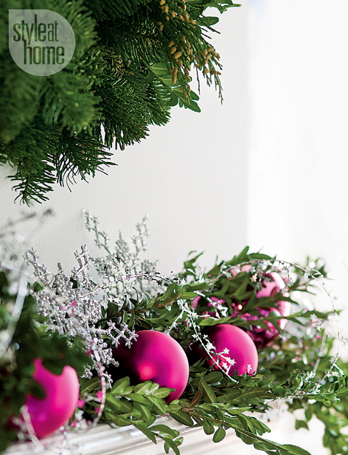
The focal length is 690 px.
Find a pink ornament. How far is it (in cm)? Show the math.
Location: (53, 399)
Endpoints: (42, 437), (65, 365)
Apparent span = √((65 − 42)² + (437 − 365)²) = 76 px
True span ≈ 6.1 cm
Distance = focal length × true span ÷ apparent span = 690 × 6.1 ÷ 76 = 55.4 cm
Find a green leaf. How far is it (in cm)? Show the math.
Location: (165, 430)
Endpoints: (149, 427), (178, 435)
Apparent span = √((178 − 149)² + (435 − 427)²) = 30 px
True span ≈ 2.9 cm
Distance = focal length × true span ÷ apparent span = 690 × 2.9 ÷ 30 = 66.7 cm
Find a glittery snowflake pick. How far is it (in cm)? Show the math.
Location: (125, 261)
Endpoints: (84, 211), (153, 295)
Apparent span = √((153 − 84)² + (295 − 211)²) = 109 px
True span ≈ 13.5 cm
Distance = focal length × true span ÷ apparent span = 690 × 13.5 ÷ 109 = 85.5 cm
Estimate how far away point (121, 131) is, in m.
0.718
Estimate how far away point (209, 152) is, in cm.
111.3
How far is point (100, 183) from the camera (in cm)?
91.0
